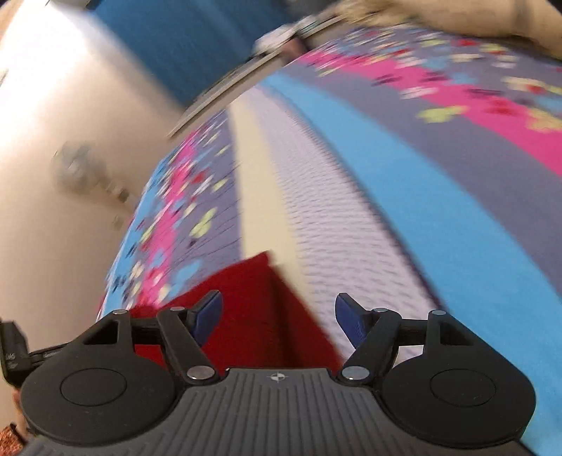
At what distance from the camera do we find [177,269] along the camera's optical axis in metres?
0.499

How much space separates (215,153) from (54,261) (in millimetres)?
1291

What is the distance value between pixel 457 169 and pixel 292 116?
0.479m

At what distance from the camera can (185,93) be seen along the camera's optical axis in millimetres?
2104

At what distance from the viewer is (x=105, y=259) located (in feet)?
5.150

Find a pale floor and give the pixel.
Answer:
(52, 175)

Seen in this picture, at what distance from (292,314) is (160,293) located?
1.098 ft

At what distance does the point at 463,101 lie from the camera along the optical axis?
0.315m

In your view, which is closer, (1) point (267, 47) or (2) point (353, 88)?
(2) point (353, 88)

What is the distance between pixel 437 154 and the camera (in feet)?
0.943

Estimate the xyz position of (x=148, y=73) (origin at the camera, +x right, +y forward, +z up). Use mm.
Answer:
(-1196, 1884, 1500)

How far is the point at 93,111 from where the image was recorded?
56.75 inches

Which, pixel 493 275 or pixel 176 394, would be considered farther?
pixel 493 275

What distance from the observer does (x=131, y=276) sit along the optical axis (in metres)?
0.637

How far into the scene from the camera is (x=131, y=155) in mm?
1743

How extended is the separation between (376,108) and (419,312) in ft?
1.329

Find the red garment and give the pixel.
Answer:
(253, 309)

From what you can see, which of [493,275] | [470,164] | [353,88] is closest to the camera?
[493,275]

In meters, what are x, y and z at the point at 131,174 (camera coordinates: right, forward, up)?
(-1.159, 1.819, 0.484)
